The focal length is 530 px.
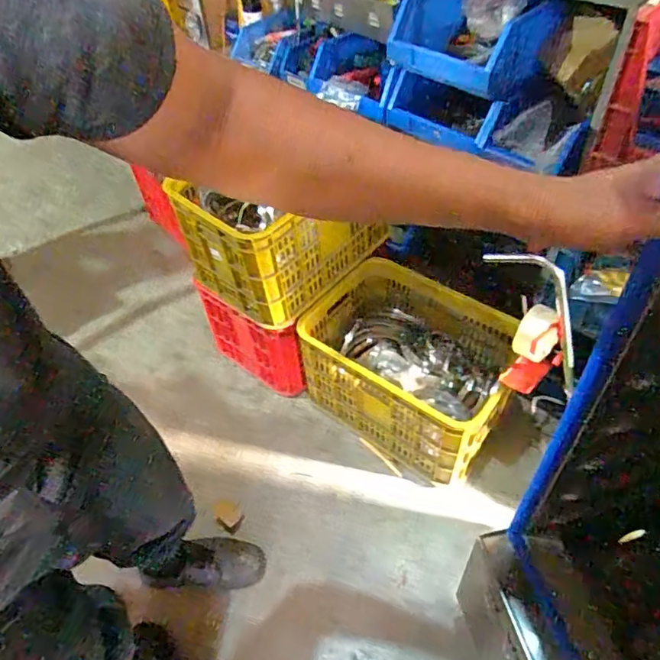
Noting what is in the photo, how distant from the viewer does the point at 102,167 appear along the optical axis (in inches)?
96.20

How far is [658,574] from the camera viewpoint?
687 millimetres

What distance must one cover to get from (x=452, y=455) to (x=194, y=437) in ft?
2.518

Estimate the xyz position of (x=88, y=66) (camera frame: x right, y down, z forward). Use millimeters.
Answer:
(-122, -134, 269)

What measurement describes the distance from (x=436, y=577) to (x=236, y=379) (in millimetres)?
828

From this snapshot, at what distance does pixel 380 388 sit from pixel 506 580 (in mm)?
532

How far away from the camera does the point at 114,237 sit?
2.267m

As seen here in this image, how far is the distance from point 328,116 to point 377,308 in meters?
1.159

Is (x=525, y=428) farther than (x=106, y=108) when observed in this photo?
Yes

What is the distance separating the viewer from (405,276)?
1.509 metres

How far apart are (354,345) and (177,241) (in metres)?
1.129

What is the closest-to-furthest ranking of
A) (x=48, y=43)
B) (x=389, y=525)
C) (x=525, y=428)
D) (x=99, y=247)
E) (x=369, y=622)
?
(x=48, y=43) → (x=369, y=622) → (x=389, y=525) → (x=525, y=428) → (x=99, y=247)

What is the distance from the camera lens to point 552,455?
0.766 m

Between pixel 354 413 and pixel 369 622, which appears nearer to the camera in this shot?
pixel 369 622

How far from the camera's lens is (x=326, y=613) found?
121.7 cm

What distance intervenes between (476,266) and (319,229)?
538 mm

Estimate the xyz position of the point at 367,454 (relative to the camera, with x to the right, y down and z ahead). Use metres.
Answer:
(0.105, 0.345, 1.475)

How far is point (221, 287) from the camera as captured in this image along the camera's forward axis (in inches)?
56.63

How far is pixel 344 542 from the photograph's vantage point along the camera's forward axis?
132.1 centimetres

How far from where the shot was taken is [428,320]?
1.499 meters

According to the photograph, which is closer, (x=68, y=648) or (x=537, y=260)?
(x=68, y=648)

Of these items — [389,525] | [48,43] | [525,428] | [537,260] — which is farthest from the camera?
[525,428]

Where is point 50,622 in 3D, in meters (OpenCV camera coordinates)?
(-0.358, 0.376, 0.682)
